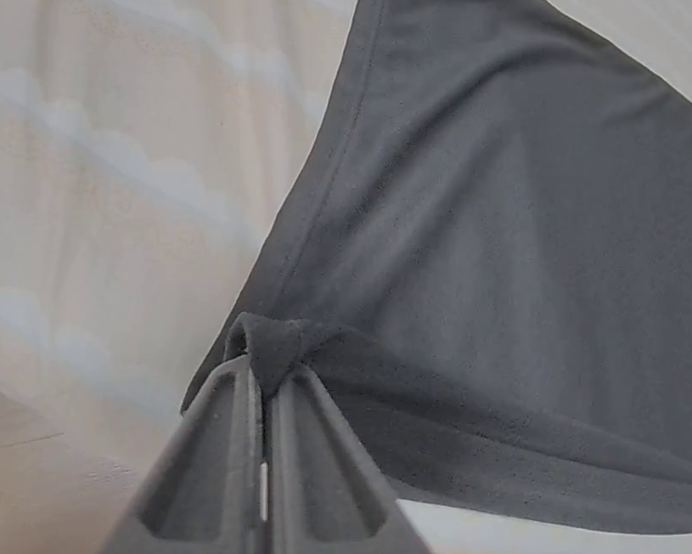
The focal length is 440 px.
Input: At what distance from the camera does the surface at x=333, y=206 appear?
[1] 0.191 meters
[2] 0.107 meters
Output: [1]
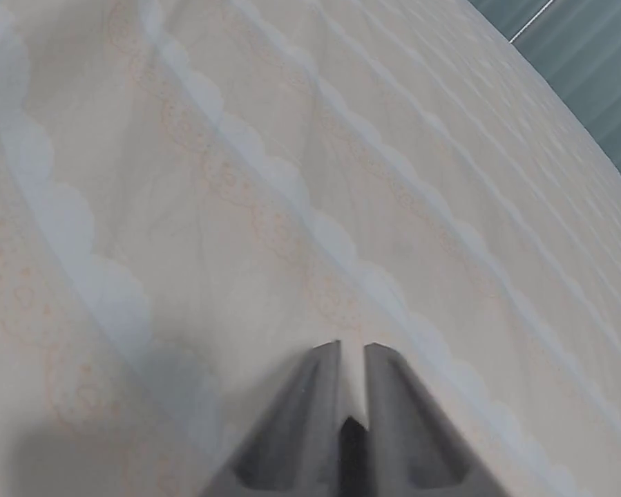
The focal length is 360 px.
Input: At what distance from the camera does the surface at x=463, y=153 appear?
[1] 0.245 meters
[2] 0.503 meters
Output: [1]
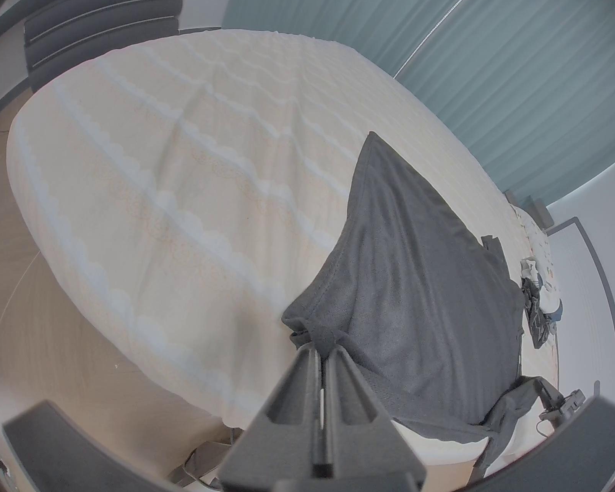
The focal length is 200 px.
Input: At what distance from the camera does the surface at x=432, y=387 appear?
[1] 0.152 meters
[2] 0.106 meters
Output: [1]
